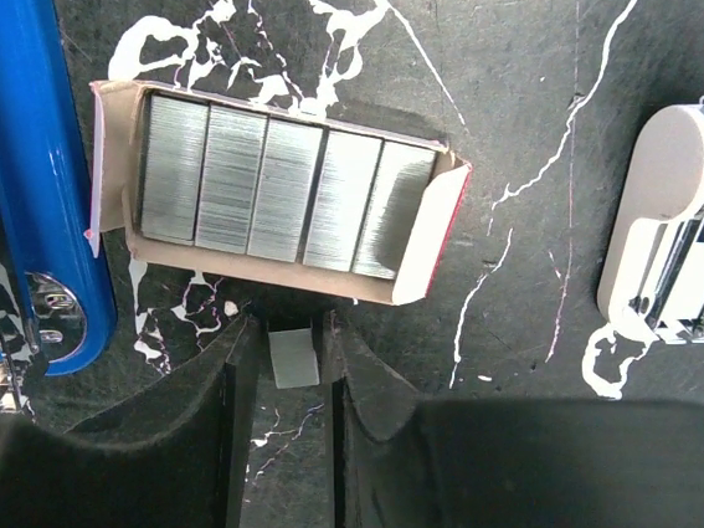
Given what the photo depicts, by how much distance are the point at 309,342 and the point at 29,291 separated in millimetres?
74

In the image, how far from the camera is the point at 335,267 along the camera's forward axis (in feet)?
0.45

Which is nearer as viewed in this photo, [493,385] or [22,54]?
[22,54]

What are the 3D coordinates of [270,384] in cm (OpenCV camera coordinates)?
(-2.5, 3.6, 16.1)

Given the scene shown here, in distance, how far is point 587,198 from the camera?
14.1 centimetres

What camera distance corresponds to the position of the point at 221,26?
11.3 cm

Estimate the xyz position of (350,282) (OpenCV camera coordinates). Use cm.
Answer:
(-0.1, 0.5, 13.7)

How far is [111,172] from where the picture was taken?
11.4cm

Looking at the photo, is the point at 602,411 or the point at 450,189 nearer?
the point at 602,411

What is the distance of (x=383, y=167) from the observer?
126mm

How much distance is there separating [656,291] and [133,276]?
135mm

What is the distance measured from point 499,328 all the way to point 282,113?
8.8 cm

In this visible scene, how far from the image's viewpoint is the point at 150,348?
151 mm

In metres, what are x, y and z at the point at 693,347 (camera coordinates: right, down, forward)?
(0.103, 0.025, 0.169)

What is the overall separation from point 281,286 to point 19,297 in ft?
0.21

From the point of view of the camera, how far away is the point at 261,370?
0.16 meters

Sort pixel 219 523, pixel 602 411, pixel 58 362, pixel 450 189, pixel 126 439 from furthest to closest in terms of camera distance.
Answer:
1. pixel 58 362
2. pixel 450 189
3. pixel 219 523
4. pixel 126 439
5. pixel 602 411

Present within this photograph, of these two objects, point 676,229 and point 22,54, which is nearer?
point 22,54

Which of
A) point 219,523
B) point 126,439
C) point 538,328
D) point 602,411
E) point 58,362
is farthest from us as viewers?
point 538,328

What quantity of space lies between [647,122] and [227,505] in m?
0.13

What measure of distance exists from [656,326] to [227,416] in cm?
10.9

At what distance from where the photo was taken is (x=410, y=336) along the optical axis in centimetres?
15.7

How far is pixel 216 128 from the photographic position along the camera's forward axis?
0.383ft
